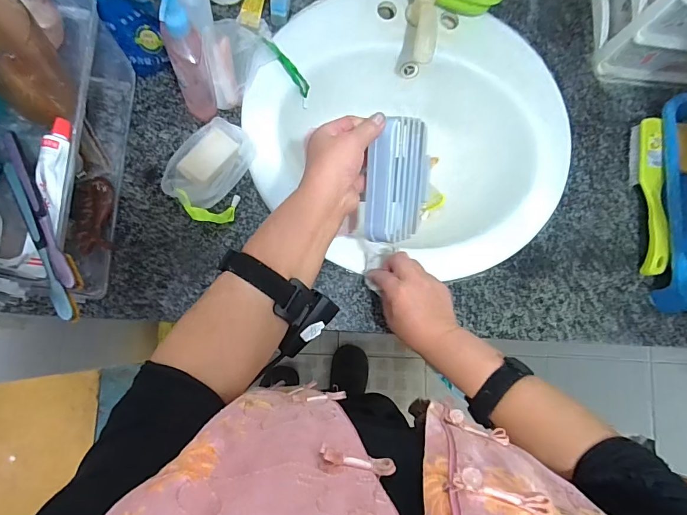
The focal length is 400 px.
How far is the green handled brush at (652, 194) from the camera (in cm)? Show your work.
Edges: (643, 119), (654, 277)
Physical span across the line of sight ≈ 23.7 cm
Span in the image = √((654 − 643)² + (277 − 119)²) = 158 px
Distance = focal length × physical span ÷ span in the image = 400 × 23.7 ÷ 158 = 60.0 cm
